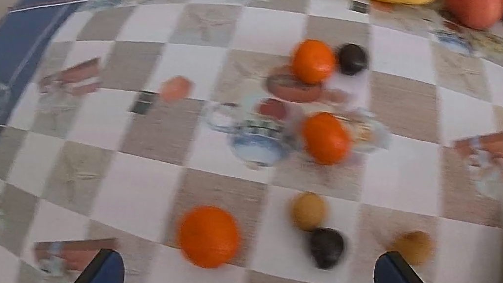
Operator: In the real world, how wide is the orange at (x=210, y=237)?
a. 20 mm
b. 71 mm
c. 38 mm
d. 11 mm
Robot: c
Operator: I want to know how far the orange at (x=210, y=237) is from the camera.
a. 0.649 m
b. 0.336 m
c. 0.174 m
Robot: c
